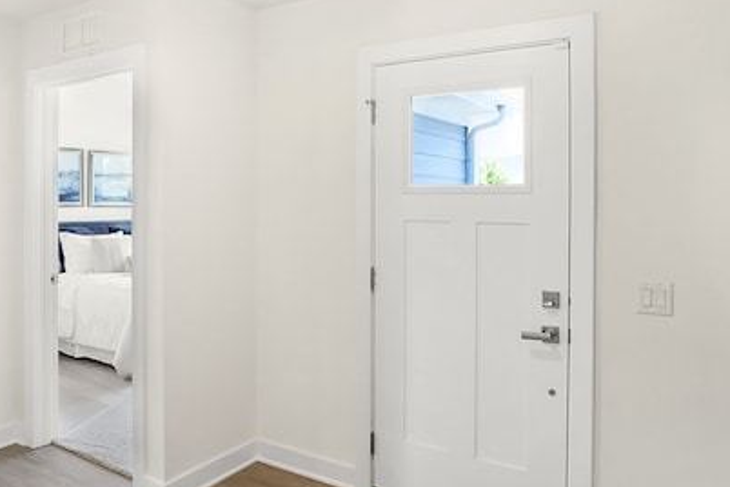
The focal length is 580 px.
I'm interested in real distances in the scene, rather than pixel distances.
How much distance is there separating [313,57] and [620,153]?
156 centimetres

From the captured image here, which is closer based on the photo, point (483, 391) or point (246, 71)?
point (483, 391)

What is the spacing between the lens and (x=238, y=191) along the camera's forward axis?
3.02m

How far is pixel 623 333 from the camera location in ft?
7.13

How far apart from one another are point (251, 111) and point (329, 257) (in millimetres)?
901

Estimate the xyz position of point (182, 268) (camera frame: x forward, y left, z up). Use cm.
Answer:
(277, 86, -11)

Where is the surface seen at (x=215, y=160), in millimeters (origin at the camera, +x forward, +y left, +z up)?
(2883, 745, 420)

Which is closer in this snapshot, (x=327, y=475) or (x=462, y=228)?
(x=462, y=228)

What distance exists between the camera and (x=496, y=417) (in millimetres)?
2481

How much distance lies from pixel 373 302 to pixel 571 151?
114cm

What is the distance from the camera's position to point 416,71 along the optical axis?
2.55 metres

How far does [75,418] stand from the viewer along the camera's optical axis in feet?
12.6

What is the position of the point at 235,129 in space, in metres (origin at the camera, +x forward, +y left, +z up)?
(2.98, 0.67, 0.60)

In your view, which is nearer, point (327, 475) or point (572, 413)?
point (572, 413)

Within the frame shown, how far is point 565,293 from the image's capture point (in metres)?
2.27

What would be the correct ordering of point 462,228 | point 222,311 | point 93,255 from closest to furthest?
point 462,228, point 222,311, point 93,255

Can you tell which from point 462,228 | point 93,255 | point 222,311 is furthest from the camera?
point 93,255

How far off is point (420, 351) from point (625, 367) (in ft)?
2.85

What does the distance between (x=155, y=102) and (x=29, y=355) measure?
1.75 metres

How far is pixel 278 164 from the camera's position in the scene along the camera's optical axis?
119 inches

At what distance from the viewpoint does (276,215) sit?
3065 millimetres

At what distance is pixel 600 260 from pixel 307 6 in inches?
73.6

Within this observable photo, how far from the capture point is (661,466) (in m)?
2.14
